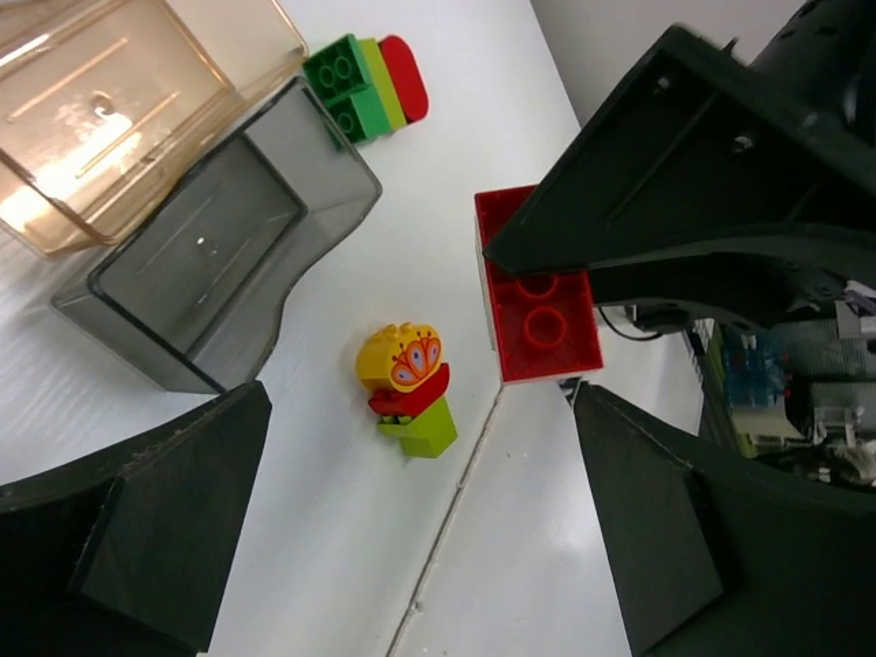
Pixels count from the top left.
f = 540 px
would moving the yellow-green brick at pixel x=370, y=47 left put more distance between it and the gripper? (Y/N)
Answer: Y.
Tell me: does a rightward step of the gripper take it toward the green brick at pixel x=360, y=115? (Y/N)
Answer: N.
